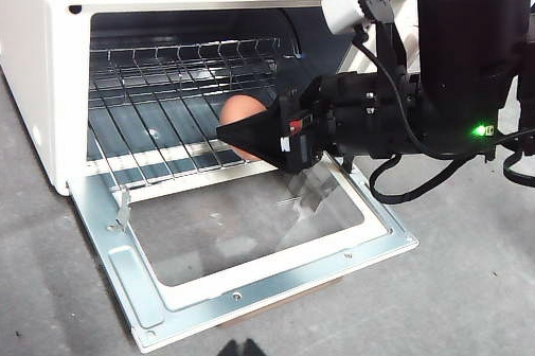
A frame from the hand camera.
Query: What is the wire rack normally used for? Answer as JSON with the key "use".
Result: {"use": "holding food while it cooks"}
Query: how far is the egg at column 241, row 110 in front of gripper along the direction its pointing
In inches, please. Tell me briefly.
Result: Roughly 13.9in ahead of the tips.
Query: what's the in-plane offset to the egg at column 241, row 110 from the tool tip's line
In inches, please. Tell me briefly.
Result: 0.1in left and 1.0in up in the tool frame.
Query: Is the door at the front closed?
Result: No, the door is folded down open.
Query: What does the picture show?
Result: A black robot gripper holds a brown egg-shaped object over the wire rack of an open toaster oven on a grey floor.
